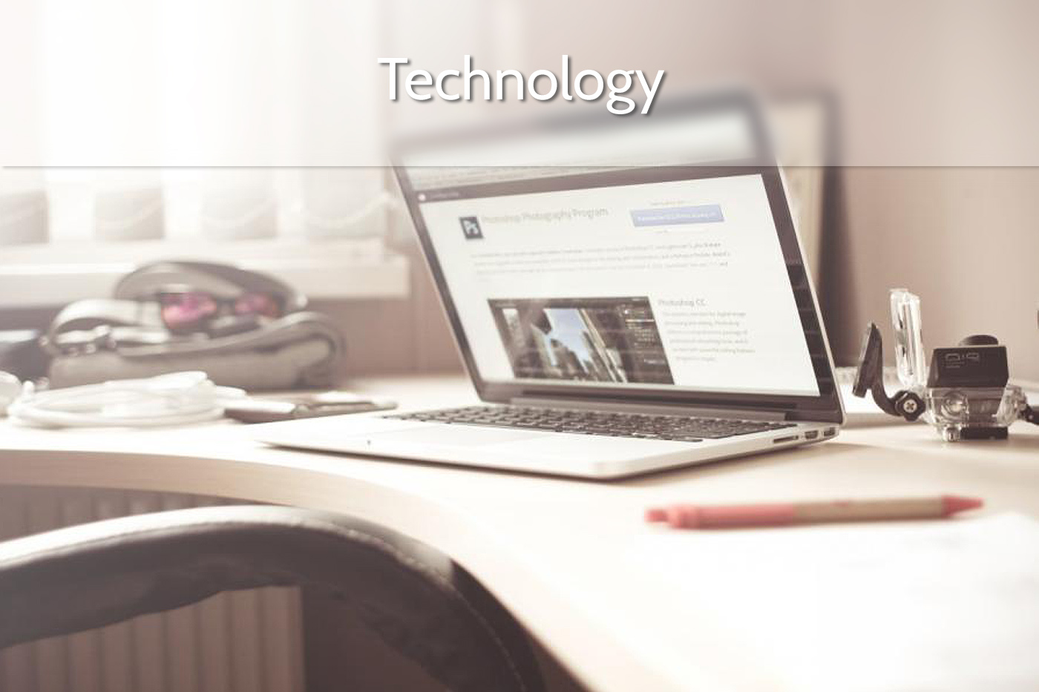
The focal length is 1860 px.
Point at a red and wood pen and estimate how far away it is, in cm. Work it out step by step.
Pixel: (812, 513)
Endpoints: (646, 520), (979, 504)
Span in pixels = sqrt((979 - 646)^2 + (520 - 504)^2) = 333 px
Physical span: about 16.1 cm
Distance from the camera = focal length * physical span / span in pixels = 1860 * 16.1 / 333 = 89.9 cm
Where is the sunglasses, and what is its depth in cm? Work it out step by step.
Pixel: (213, 308)
Endpoints: (159, 311), (282, 305)
Span in pixels = sqrt((282 - 159)^2 + (311 - 305)^2) = 123 px
Physical span: about 11.1 cm
Distance from the camera = focal length * physical span / span in pixels = 1860 * 11.1 / 123 = 167.9 cm
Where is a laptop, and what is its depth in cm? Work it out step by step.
Pixel: (611, 301)
Endpoints: (257, 426), (802, 264)
Span in pixels = sqrt((802 - 257)^2 + (426 - 264)^2) = 569 px
Physical span: about 37.4 cm
Distance from the camera = focal length * physical span / span in pixels = 1860 * 37.4 / 569 = 122.3 cm
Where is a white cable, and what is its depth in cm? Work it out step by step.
Pixel: (126, 402)
Endpoints: (7, 411), (242, 394)
Span in pixels = sqrt((242 - 7)^2 + (411 - 394)^2) = 236 px
Physical span: about 17.6 cm
Distance from the camera = focal length * physical span / span in pixels = 1860 * 17.6 / 236 = 138.7 cm
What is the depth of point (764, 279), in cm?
115.5
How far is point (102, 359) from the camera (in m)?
1.609
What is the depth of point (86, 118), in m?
1.903
